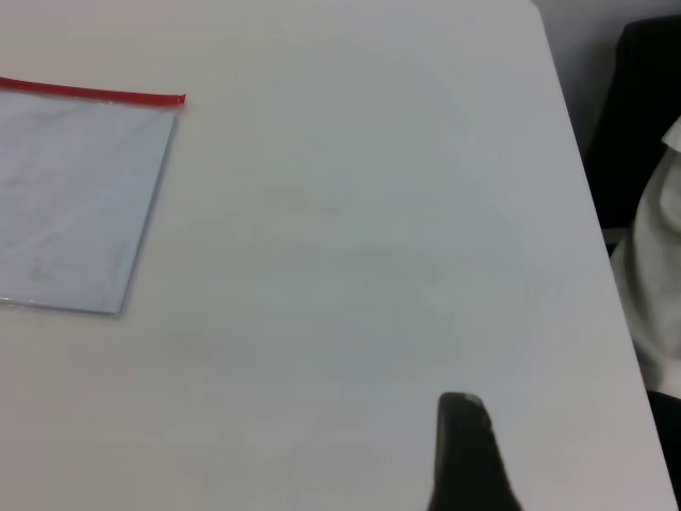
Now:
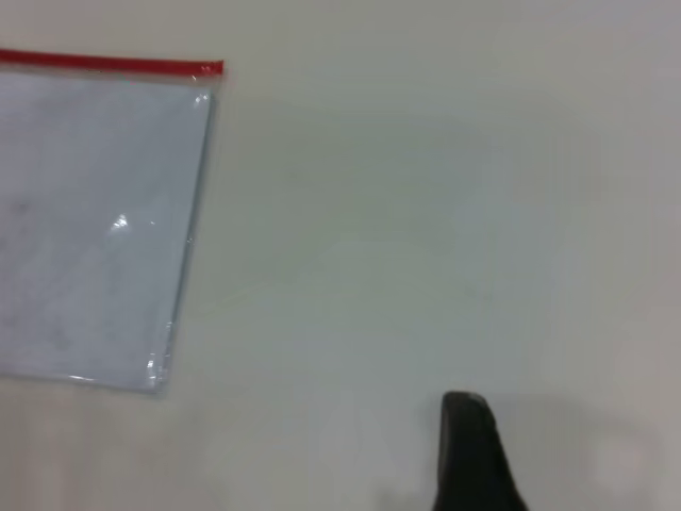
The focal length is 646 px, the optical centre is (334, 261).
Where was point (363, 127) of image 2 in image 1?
[289, 142]
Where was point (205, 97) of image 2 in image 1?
[169, 118]
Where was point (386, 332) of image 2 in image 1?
[306, 273]
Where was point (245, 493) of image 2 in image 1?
[188, 385]
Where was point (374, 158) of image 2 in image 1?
[297, 161]
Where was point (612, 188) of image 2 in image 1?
[467, 186]
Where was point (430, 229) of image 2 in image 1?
[339, 207]
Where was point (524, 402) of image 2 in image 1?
[410, 320]
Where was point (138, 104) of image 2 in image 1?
[116, 121]
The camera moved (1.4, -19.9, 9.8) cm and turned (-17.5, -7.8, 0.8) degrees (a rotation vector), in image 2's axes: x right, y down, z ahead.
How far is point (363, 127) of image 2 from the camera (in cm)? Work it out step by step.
In image 1: (289, 142)
Lens distortion: small
With the camera's turn undone = (289, 142) rotated by (17.5, 7.8, -0.8) degrees = (374, -82)
Shift in y = -82 − 127 = -209 px
Pixels from centre = -82 − 261 = -343 px
Depth = (focal length × move down − pixels from centre × move ahead) / shift = (646 × (-19.9) − (-343) × 9.8) / (-209) = (-12855.4 − (-3361.4)) / (-209) = -9494 / (-209) = 45.4 cm
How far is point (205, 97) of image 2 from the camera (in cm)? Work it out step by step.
In image 1: (169, 118)
Lens distortion: small
With the camera's turn undone = (169, 118) rotated by (17.5, 7.8, -0.8) degrees = (243, -102)
Shift in y = -102 − 97 = -199 px
Pixels from centre = -102 − 261 = -363 px
Depth = (focal length × move down − pixels from centre × move ahead) / shift = (646 × (-19.9) − (-363) × 9.8) / (-199) = (-12855.4 − (-3557.4)) / (-199) = -9298 / (-199) = 46.7 cm
